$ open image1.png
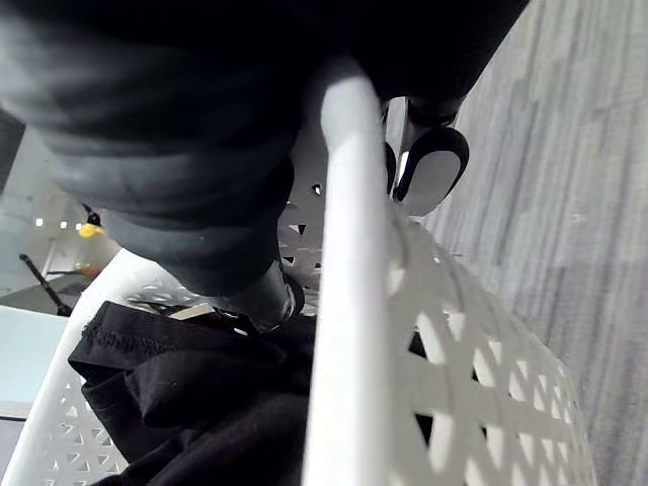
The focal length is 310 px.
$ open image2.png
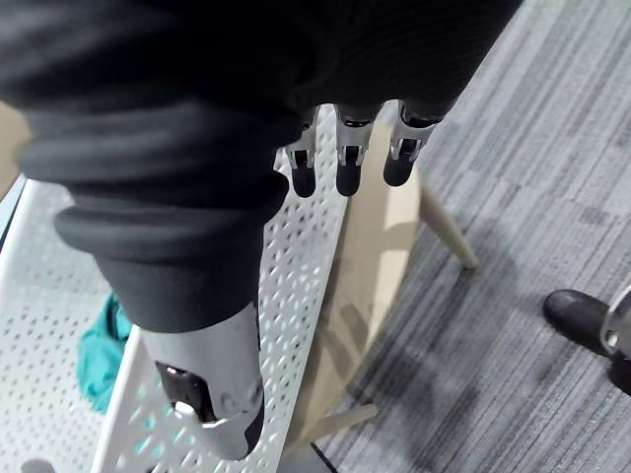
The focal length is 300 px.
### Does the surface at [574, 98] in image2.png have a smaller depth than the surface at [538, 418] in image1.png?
no

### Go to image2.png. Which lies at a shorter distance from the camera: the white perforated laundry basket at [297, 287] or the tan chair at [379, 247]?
white perforated laundry basket

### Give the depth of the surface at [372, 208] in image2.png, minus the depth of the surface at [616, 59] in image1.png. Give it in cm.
-39.5

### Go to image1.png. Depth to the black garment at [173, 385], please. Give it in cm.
10.4

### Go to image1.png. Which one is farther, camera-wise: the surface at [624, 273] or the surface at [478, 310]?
surface at [624, 273]

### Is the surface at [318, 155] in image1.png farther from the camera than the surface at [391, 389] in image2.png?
no

